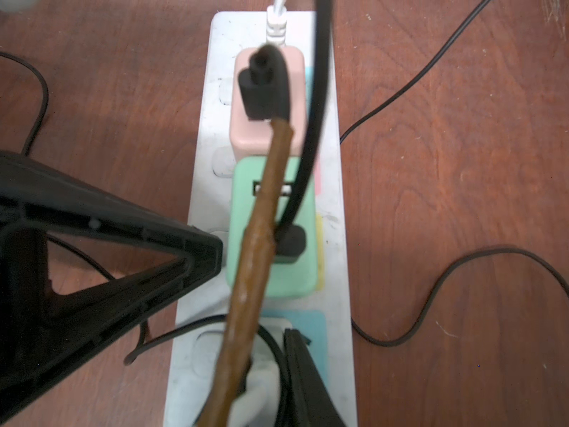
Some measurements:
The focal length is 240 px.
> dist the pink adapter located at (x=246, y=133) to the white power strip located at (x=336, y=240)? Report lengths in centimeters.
approximately 6.6 cm
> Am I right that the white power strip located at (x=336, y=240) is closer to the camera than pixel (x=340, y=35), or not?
yes
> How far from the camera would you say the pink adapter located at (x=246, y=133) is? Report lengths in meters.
approximately 0.093 m
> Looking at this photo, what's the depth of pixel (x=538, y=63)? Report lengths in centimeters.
approximately 18.0 cm
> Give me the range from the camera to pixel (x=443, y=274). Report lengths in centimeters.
approximately 13.6 cm
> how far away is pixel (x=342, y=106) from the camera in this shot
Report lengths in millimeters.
approximately 167 mm
